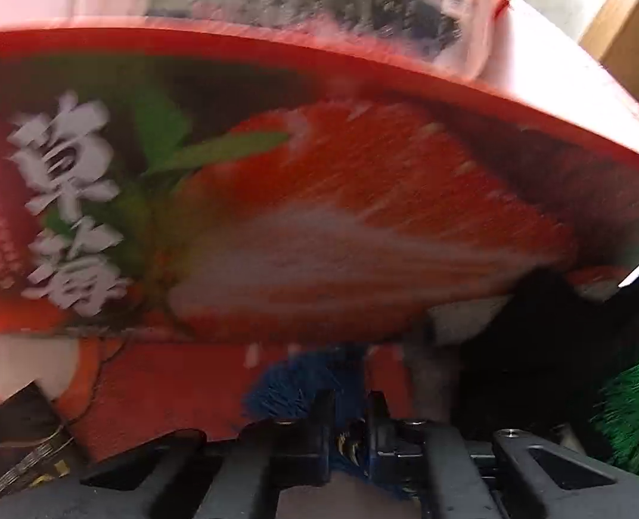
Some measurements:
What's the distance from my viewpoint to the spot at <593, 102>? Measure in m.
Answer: 0.210
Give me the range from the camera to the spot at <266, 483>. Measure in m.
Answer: 0.073
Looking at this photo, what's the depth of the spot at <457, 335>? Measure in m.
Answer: 0.174
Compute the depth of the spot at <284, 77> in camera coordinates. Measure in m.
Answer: 0.092
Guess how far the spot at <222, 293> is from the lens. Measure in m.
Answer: 0.151
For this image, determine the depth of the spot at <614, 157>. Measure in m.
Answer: 0.120
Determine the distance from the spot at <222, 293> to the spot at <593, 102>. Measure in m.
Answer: 0.224
